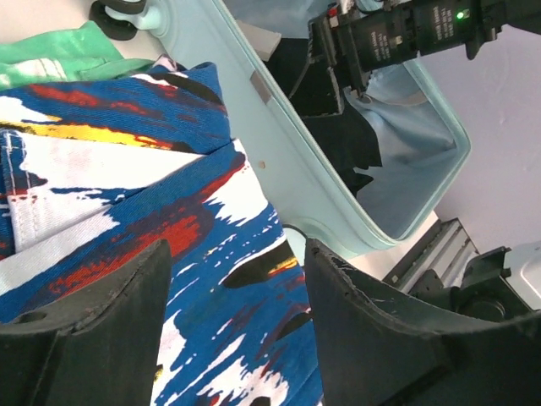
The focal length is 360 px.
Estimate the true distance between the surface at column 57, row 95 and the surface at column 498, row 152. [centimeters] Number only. 73.9
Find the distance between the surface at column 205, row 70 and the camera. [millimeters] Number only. 229
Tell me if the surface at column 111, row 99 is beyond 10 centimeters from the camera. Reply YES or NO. YES
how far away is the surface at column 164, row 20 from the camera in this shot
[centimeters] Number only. 41.1
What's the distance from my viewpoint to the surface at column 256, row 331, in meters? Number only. 0.235
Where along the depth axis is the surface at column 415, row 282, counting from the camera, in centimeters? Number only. 58.6
